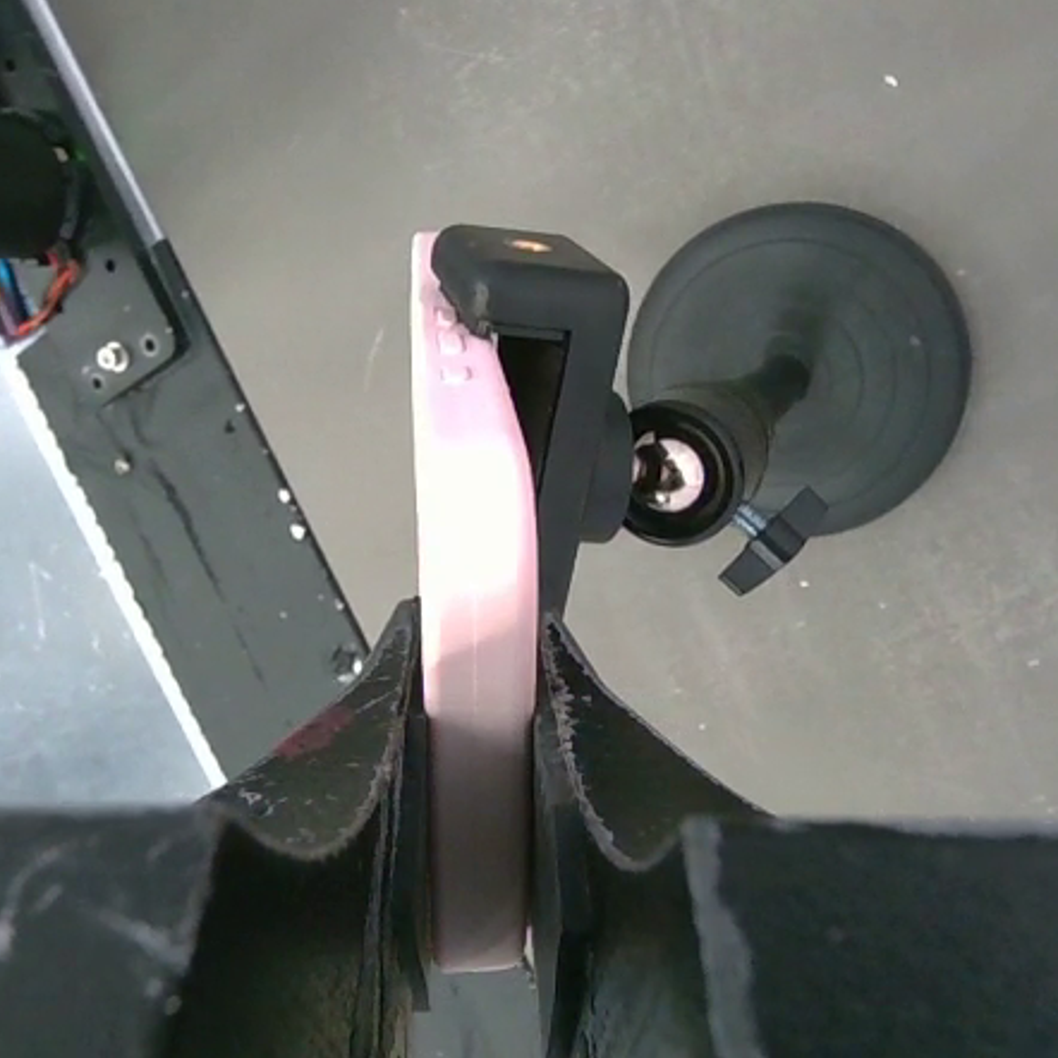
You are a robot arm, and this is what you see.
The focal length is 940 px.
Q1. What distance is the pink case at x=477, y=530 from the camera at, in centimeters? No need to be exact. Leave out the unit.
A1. 9

